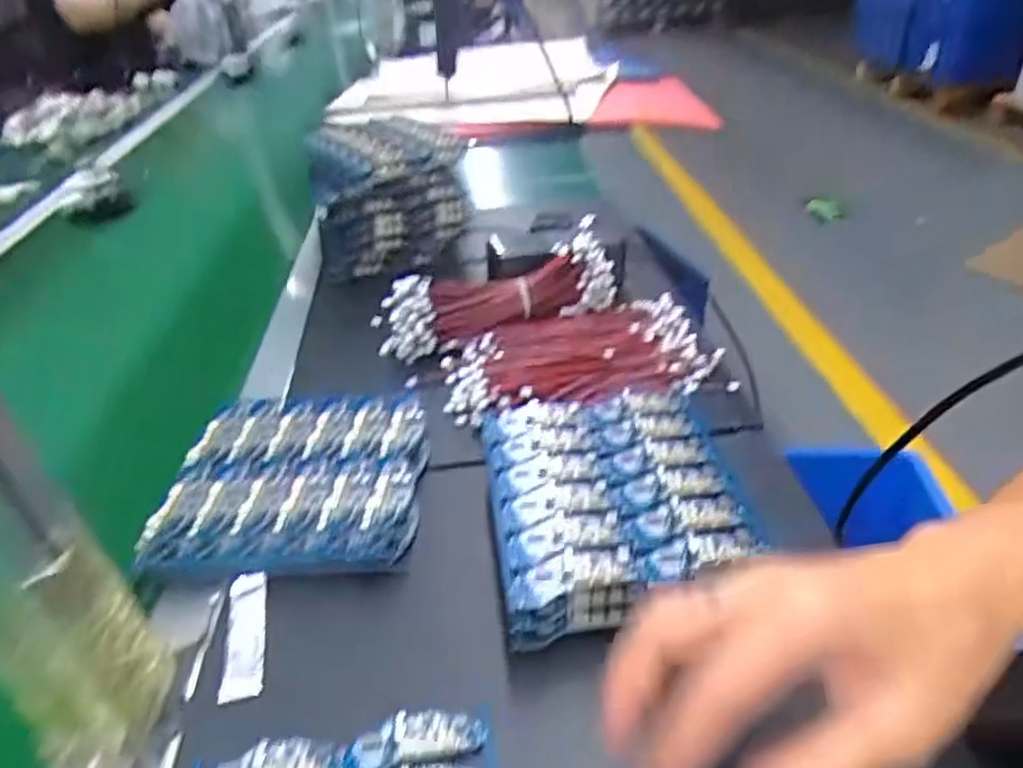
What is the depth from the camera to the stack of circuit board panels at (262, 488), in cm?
46.6
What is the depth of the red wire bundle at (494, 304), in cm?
61.9
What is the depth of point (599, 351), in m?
0.577
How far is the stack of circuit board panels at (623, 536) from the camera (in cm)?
42.8
